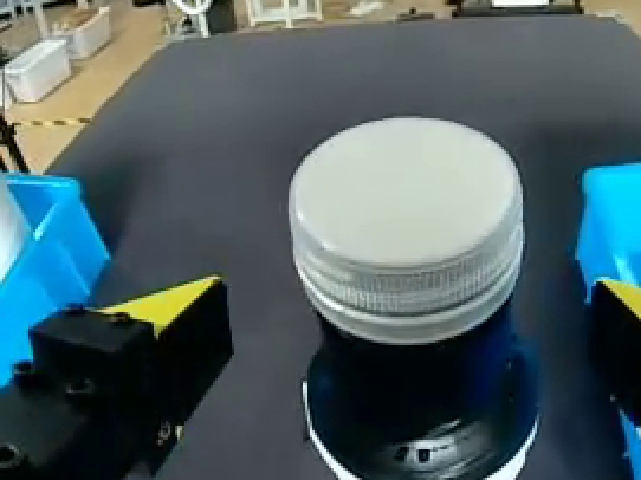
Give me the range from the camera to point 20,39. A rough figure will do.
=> roughly 342 cm
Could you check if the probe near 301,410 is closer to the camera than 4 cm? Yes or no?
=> I can't answer that: there isn't a probe in the photo.
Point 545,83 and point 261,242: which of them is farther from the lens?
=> point 545,83
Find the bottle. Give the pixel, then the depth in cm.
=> 408,344, 8 cm
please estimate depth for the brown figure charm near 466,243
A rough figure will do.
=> I don't see any brown figure charm in this image.
